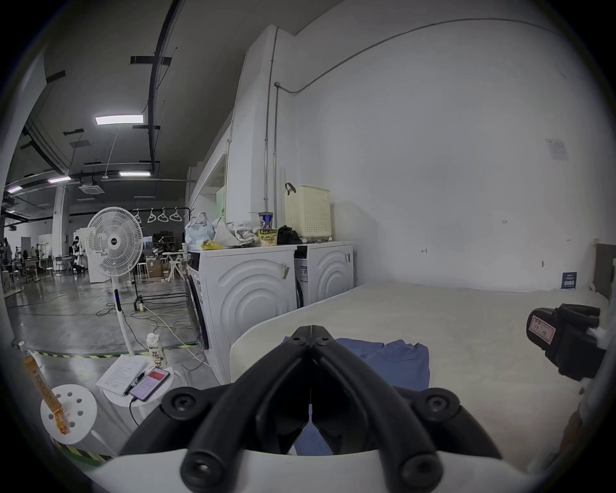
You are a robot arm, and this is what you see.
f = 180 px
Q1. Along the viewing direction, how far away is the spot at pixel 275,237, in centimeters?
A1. The depth is 108.7cm.

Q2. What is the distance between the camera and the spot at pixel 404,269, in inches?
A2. 52.5in.

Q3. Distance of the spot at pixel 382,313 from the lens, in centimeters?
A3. The spot at pixel 382,313 sits about 77.1cm away.

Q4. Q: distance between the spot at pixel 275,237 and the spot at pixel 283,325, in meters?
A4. It comes to 0.538m.

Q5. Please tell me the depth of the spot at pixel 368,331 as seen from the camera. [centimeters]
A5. Somewhere near 62.8cm.

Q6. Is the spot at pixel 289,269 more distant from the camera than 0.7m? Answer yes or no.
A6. yes

